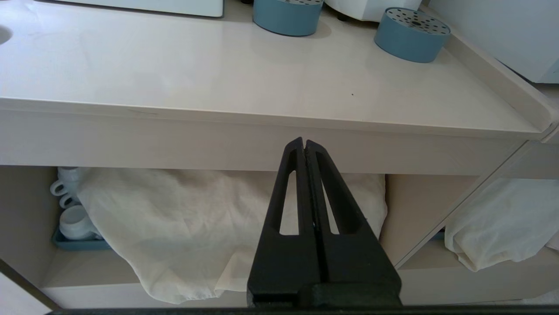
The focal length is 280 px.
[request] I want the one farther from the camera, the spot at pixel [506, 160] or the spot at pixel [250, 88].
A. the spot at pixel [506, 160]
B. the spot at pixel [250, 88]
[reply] A
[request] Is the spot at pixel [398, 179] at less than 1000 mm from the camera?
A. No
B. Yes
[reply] B
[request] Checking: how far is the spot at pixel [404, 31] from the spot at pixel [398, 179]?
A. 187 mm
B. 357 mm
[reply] B
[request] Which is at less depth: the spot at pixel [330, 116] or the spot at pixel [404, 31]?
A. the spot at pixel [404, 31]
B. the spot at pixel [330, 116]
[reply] B
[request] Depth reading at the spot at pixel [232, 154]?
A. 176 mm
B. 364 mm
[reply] B
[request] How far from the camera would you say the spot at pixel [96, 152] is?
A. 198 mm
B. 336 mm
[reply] B
